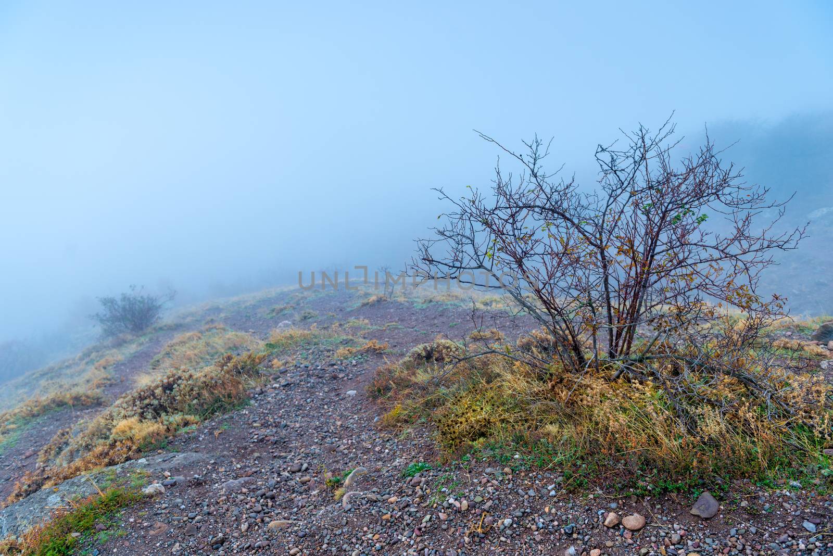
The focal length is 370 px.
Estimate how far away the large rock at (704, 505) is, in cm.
254.9
